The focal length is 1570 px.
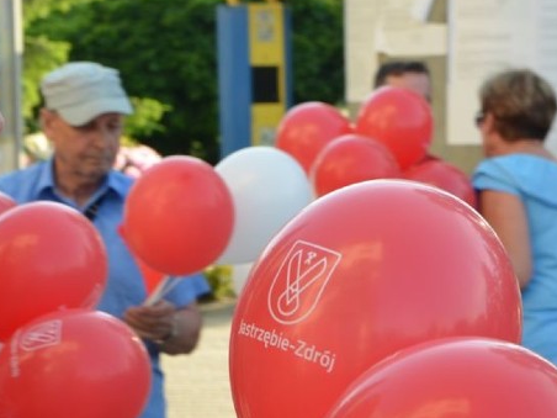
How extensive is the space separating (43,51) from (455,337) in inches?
780

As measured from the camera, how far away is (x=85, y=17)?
2684 cm

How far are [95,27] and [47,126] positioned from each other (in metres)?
22.0

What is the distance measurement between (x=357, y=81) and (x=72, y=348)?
3.84 meters

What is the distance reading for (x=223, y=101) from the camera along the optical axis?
47.8 ft

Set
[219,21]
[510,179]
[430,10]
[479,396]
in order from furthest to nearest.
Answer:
[219,21] > [430,10] > [510,179] > [479,396]

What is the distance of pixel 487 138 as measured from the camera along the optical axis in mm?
5340

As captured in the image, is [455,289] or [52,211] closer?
[455,289]

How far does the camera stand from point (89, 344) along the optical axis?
343 centimetres

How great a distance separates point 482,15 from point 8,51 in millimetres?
2300

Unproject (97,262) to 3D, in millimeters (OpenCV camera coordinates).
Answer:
(-432, 127, 3746)

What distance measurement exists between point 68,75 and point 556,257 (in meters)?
1.63

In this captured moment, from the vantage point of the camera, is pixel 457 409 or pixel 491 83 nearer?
pixel 457 409

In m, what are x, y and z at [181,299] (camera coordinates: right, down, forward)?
(-0.29, 0.27, 4.69)

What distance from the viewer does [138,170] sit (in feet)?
20.4

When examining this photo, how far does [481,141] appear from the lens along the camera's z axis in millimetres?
6461

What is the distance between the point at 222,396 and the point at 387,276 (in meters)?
8.30

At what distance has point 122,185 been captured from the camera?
15.9 ft

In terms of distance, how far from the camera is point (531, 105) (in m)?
5.22

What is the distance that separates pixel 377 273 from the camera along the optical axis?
2273 mm

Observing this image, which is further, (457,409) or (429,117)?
(429,117)

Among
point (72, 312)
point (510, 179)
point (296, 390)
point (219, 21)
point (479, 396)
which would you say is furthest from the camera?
point (219, 21)

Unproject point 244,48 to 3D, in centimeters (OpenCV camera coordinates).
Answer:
(-31, -148, 1460)
